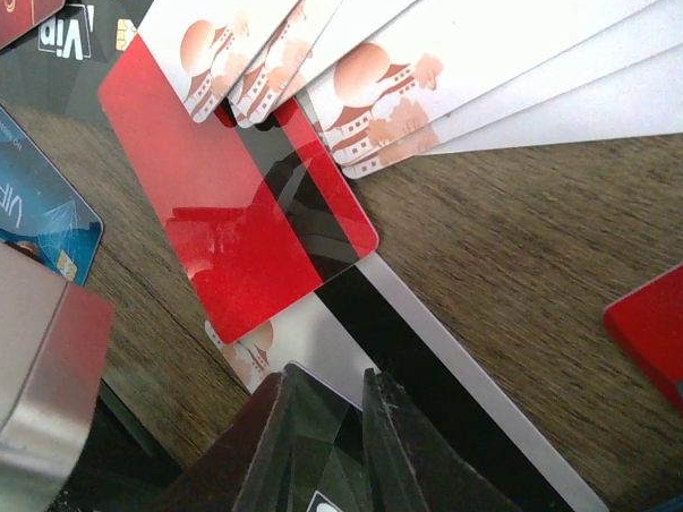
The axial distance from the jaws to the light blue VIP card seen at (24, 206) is 8.4 cm.
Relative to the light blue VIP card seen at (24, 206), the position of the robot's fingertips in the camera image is lower.
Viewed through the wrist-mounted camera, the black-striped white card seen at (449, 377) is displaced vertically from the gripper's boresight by 0.9 cm up.
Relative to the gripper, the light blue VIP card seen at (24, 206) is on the left.
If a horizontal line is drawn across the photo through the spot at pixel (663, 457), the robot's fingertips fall above it.
